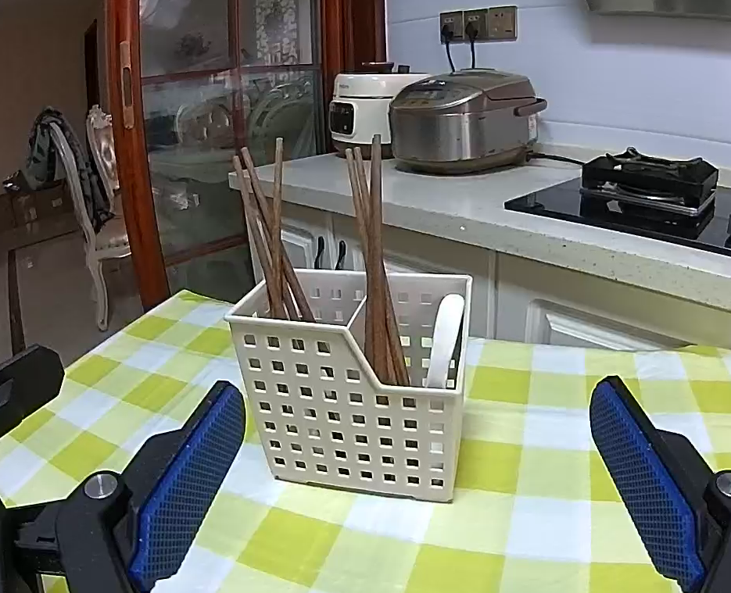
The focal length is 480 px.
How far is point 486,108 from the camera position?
900 mm

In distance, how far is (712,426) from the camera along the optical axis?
13.65 inches

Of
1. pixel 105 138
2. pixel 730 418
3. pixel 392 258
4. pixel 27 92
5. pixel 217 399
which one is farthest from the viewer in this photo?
pixel 27 92

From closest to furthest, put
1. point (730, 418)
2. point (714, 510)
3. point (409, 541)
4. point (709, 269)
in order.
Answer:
point (714, 510), point (409, 541), point (730, 418), point (709, 269)

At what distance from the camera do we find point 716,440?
330 millimetres

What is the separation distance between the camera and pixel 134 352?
559mm

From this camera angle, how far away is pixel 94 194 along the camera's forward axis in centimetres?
218.9

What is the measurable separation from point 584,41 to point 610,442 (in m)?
1.17

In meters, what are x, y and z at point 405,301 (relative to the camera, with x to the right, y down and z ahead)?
(0.029, 0.004, 0.350)

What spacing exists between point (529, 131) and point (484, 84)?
0.548 ft

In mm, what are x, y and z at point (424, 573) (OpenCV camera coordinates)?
(33, 181, 275)

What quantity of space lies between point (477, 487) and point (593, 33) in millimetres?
1074

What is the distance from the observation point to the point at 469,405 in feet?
1.43

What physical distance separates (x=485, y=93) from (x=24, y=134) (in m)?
5.19

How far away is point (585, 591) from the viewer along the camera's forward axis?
0.789 ft

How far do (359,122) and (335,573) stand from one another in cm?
107.1

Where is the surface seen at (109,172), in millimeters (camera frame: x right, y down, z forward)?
(-1723, -779, 2809)

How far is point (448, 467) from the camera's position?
0.31 m

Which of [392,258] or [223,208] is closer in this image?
[392,258]

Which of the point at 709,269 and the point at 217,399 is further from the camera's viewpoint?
the point at 709,269

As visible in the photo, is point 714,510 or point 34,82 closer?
point 714,510

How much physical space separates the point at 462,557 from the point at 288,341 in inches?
7.19

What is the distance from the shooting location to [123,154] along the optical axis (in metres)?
1.10
